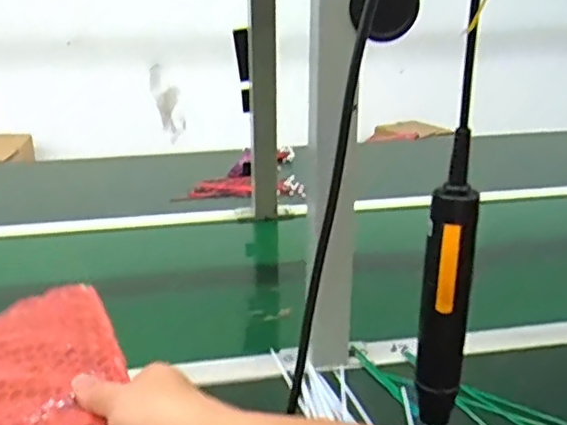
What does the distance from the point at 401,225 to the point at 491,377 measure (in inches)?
17.99

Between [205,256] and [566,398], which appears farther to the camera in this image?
[205,256]

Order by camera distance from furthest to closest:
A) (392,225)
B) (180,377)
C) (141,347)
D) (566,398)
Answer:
(392,225), (141,347), (566,398), (180,377)

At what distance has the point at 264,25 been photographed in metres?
1.007

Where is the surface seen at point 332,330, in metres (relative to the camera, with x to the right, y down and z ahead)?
(0.054, 0.130, 0.697)

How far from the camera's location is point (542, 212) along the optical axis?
1192 millimetres

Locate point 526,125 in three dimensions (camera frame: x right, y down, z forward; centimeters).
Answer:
(100.9, -36.1, 262.7)

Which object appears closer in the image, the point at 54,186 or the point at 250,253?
the point at 250,253

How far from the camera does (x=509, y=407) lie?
2.058 feet

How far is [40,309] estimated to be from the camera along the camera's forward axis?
0.540 metres

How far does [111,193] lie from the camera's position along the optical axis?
4.810 ft

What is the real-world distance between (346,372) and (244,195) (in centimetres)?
57.8

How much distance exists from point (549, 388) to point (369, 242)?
52.4 cm

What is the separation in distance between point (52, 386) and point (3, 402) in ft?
0.114

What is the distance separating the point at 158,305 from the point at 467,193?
0.624 meters

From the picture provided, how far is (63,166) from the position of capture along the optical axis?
4.699 ft

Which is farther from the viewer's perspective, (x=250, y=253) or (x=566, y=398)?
(x=250, y=253)

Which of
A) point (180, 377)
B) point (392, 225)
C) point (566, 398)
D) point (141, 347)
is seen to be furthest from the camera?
point (392, 225)

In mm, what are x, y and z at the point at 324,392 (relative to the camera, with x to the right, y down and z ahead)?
(42, 185, 652)

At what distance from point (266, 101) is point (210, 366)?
0.506 m

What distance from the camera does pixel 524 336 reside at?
2.425 ft

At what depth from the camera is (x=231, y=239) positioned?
1133 millimetres

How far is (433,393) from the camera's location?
1.528ft
